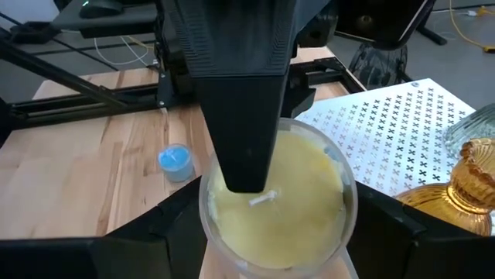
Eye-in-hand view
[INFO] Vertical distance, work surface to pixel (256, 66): 31.4 centimetres
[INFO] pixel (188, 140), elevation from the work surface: 0.0 centimetres
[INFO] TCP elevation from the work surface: 25.6 centimetres
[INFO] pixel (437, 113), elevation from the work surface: 15.8 centimetres
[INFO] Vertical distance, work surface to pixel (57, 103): 1.6 centimetres
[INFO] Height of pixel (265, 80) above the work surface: 31.1 centimetres
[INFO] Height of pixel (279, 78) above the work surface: 31.1 centimetres
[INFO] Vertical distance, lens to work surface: 34.8 centimetres
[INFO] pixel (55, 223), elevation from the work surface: 0.0 centimetres
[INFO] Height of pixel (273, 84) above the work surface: 31.0 centimetres
